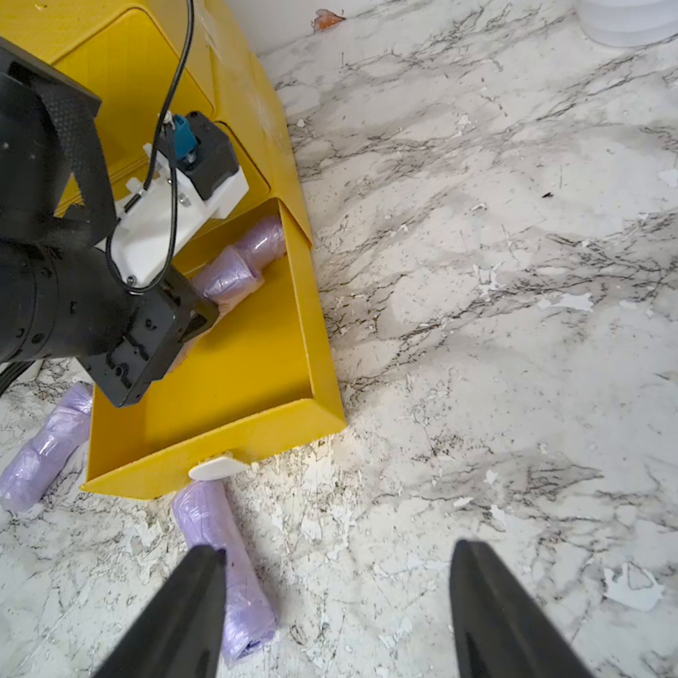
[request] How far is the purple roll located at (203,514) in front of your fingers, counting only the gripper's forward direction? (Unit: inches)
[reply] 6 in.
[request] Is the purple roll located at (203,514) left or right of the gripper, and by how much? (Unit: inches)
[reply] Left: 3 in.
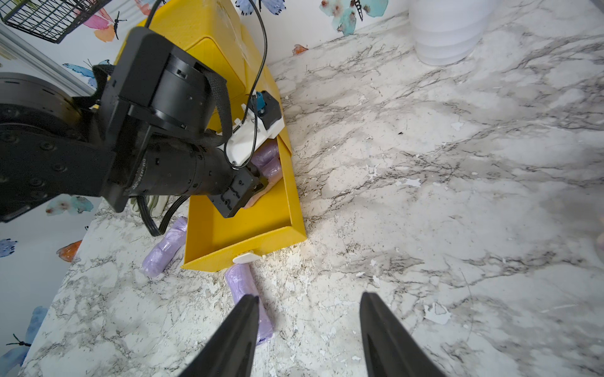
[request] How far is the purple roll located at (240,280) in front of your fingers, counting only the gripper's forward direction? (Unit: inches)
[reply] 6 in.
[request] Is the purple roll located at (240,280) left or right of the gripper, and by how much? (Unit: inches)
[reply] Left: 4 in.
